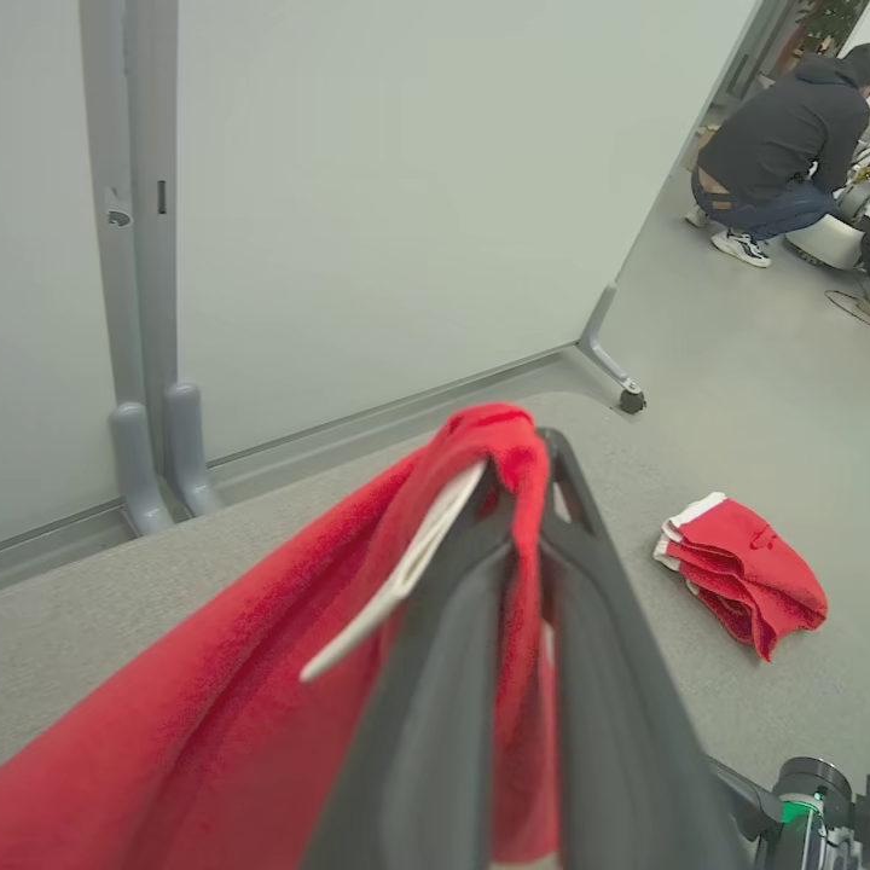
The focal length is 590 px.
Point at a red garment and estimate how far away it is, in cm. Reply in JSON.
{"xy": [749, 575], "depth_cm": 54.0}
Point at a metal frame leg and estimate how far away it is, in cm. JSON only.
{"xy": [615, 370], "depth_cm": 146.1}
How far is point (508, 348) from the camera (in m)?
1.221
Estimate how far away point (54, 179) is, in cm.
48.0
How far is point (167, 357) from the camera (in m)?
0.675
